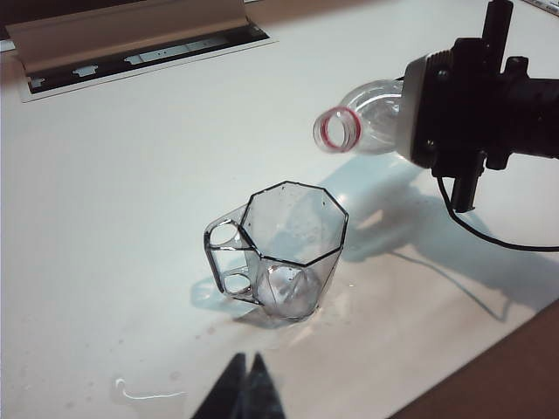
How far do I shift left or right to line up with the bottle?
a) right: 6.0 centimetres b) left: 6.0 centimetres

a) right: 6.0 centimetres

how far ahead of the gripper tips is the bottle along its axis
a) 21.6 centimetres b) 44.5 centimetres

a) 21.6 centimetres

